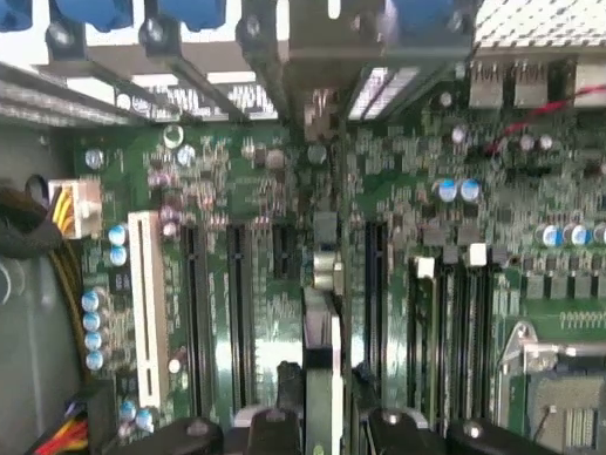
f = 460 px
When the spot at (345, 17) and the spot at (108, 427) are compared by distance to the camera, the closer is the spot at (345, 17).
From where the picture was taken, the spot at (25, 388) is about 0.182 m away.
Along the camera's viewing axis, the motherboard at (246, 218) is 0.208 m out.
